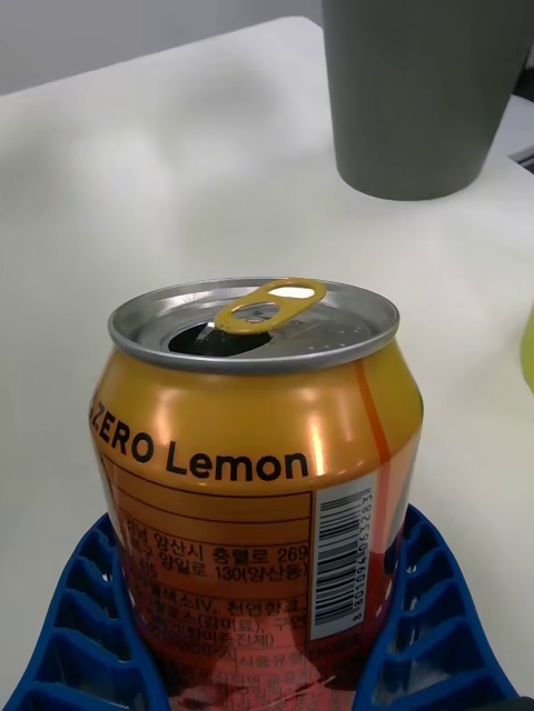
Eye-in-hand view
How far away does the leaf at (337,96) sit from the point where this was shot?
leaf not found

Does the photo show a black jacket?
nope

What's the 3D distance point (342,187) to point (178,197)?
188 mm

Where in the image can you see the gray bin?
(417,94)

